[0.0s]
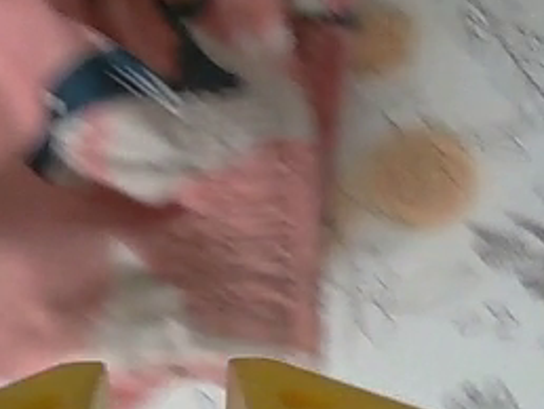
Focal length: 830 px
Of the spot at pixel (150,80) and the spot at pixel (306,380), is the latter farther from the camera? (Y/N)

N

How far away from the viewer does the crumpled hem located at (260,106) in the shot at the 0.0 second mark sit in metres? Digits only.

0.187

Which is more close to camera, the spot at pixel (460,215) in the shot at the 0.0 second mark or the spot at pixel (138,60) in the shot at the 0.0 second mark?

spot at pixel (138,60) in the shot at the 0.0 second mark

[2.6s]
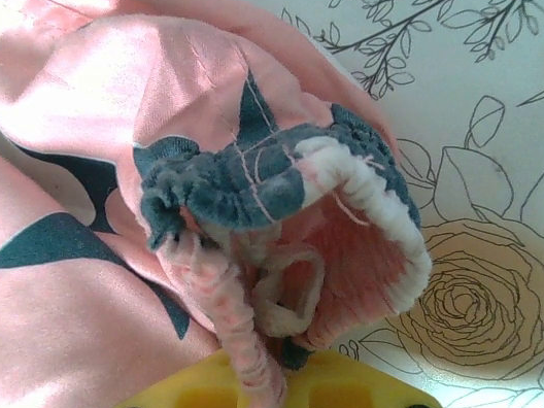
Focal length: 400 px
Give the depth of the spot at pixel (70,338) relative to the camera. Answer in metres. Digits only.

0.088

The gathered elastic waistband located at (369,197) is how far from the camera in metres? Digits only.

0.058

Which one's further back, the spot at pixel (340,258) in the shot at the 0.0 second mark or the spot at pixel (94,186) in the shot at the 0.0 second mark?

spot at pixel (340,258) in the shot at the 0.0 second mark

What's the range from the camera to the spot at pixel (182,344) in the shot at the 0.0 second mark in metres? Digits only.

0.163

